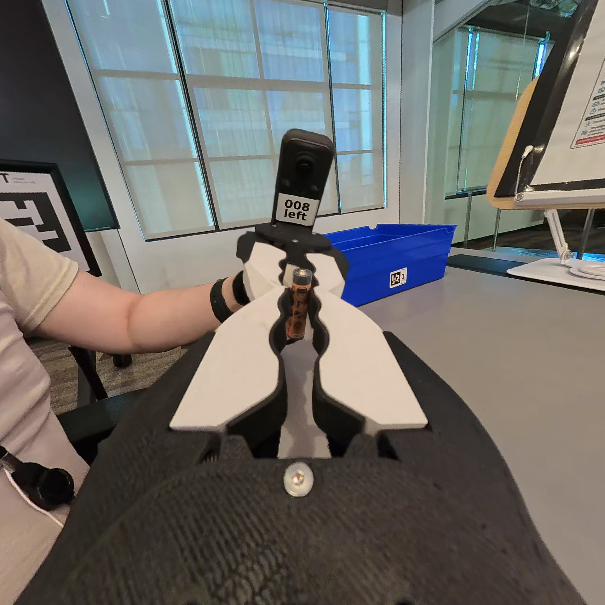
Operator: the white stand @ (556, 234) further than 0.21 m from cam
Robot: yes
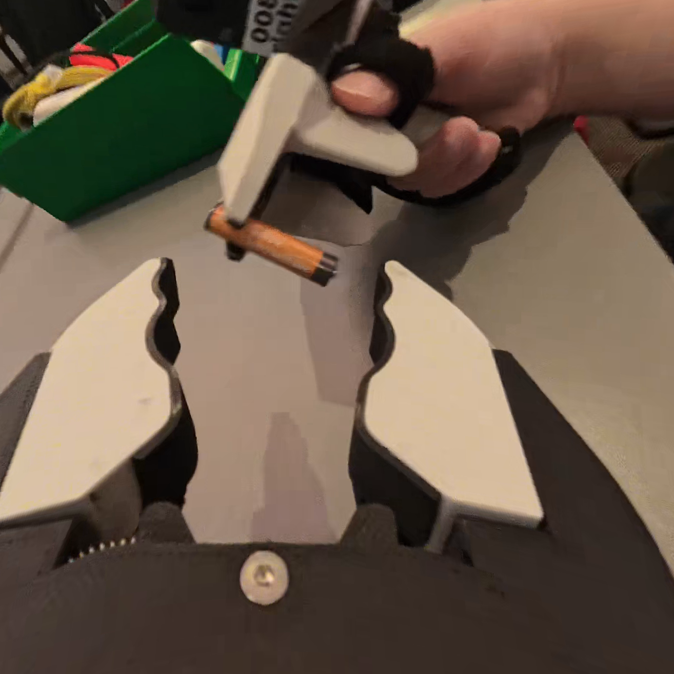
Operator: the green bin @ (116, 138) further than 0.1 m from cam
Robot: yes
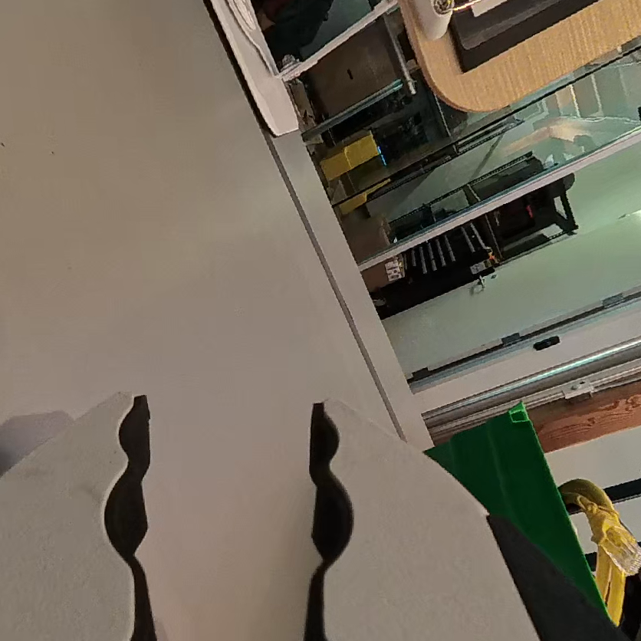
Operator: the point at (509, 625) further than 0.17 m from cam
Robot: no
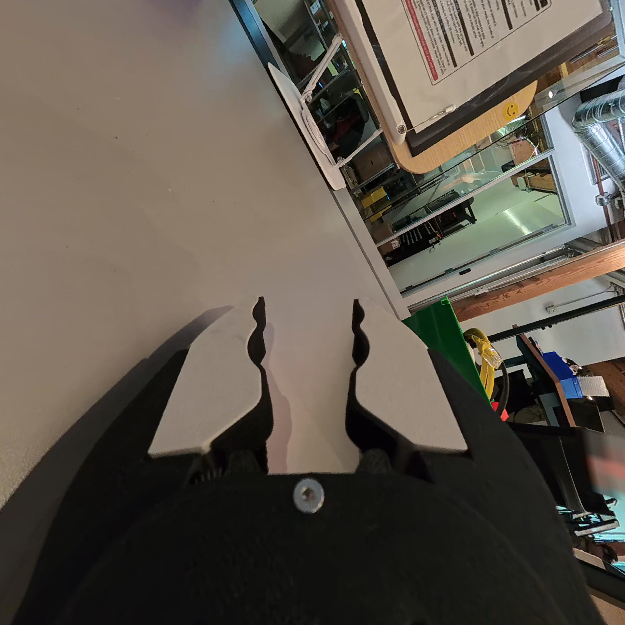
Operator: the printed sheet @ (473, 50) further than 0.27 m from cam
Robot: yes
